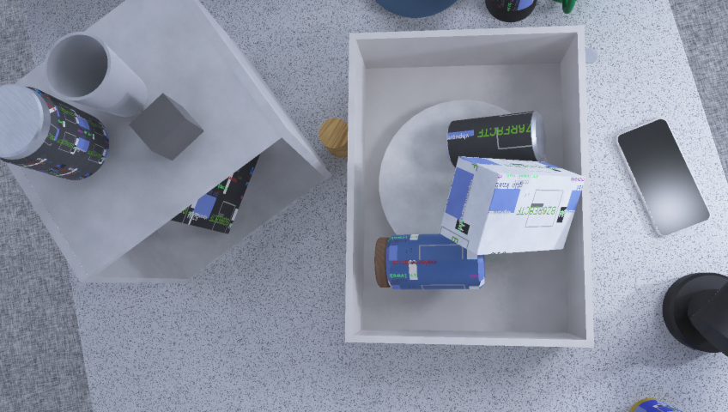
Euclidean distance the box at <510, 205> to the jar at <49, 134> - 47.3 cm
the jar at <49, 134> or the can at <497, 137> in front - the jar
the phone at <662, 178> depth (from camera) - 89.8 cm
